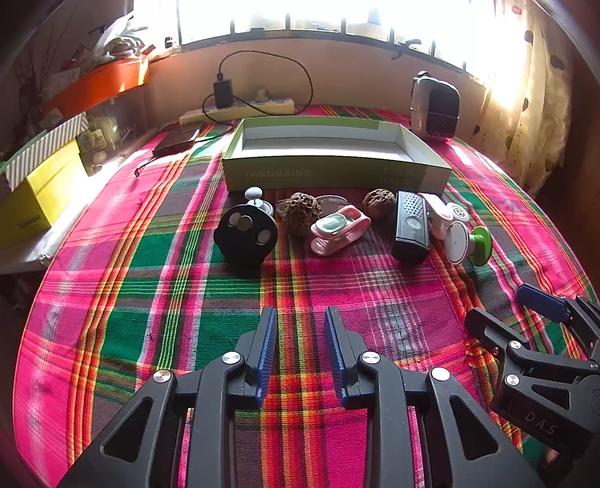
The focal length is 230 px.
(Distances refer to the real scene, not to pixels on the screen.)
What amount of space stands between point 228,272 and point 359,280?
87mm

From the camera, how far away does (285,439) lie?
0.272 ft

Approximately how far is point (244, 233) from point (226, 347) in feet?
0.244

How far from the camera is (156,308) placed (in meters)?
0.128

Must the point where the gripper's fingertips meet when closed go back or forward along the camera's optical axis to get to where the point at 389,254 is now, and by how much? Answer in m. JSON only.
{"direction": "forward", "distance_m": 0.032}

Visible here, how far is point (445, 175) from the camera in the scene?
208 millimetres

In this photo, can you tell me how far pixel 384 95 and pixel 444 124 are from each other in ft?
0.850

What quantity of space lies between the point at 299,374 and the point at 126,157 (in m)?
0.493

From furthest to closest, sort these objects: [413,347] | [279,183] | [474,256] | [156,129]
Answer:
1. [156,129]
2. [279,183]
3. [474,256]
4. [413,347]

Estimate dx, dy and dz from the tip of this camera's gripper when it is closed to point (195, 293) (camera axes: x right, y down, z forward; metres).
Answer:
(-0.067, -0.010, 0.007)

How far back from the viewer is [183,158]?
0.914 feet

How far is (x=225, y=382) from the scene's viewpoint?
6.5 cm

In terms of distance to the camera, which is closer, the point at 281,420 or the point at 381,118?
the point at 281,420

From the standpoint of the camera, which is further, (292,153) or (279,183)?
(292,153)

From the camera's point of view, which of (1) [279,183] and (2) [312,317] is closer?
(2) [312,317]

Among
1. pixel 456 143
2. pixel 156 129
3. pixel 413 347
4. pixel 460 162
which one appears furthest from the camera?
pixel 156 129

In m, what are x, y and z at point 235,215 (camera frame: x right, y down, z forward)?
(-0.046, -0.028, 0.157)

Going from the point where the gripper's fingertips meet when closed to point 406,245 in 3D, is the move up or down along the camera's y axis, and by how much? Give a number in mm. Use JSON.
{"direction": "up", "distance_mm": 41}

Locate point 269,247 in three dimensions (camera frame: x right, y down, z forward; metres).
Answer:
(-0.020, -0.005, 0.148)

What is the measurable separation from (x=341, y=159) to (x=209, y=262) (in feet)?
0.467

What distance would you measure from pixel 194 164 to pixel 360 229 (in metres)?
0.227

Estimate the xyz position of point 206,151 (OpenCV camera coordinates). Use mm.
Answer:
(-134, -148, 290)

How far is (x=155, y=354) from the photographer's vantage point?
0.107m

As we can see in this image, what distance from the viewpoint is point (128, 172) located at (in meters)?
0.269

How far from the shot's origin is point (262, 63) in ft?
1.382

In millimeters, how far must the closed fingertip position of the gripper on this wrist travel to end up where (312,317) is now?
8

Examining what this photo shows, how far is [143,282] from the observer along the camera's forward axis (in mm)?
141
